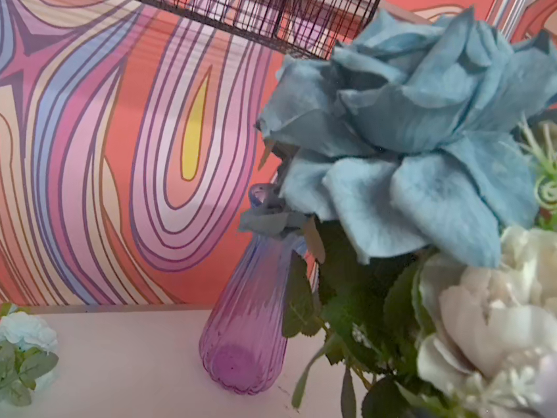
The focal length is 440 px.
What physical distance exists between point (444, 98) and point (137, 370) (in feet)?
1.551

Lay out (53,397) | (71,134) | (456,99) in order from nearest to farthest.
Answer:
(456,99)
(53,397)
(71,134)

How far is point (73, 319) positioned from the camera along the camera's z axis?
53.3cm

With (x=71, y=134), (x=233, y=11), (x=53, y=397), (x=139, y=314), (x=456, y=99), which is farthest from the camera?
(x=139, y=314)

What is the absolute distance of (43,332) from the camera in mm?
413

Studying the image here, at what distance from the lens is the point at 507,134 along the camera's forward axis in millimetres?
163

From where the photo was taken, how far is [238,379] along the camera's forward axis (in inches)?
21.06

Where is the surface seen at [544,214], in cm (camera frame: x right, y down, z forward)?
(8.4, 0.1, 16.2)

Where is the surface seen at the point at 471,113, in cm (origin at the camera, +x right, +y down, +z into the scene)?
(5.9, -2.9, 15.3)

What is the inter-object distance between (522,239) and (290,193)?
70 millimetres

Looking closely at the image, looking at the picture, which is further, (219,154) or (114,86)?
(219,154)

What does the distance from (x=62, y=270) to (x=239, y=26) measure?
1.254ft

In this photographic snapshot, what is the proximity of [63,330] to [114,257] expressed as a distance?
4.53 inches

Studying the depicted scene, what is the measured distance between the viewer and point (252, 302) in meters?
0.522

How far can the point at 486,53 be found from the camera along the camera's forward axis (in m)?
0.152

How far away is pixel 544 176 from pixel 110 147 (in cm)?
47.5

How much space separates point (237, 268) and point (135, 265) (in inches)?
6.91

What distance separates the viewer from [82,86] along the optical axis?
1.580ft

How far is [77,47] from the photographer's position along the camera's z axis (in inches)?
18.25

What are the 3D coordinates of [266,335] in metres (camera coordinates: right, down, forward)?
(-0.020, 0.138, 0.531)

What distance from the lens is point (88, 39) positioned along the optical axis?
466 mm

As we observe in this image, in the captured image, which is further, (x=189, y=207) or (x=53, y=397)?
(x=189, y=207)

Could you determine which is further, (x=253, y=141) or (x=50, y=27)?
(x=253, y=141)
